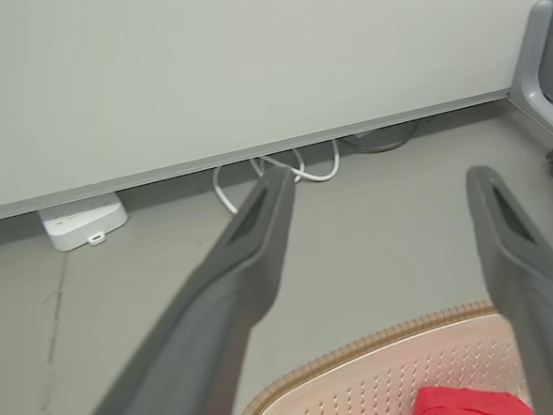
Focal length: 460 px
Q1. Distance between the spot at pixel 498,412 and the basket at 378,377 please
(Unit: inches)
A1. 4.0 inches

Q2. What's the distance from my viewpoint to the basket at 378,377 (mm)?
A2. 402 millimeters

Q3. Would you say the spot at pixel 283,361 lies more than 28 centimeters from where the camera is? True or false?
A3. true

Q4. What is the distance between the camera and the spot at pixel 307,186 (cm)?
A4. 72.4 centimeters

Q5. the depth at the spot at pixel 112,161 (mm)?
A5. 637 millimeters

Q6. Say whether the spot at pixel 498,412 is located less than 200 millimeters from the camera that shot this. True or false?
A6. false

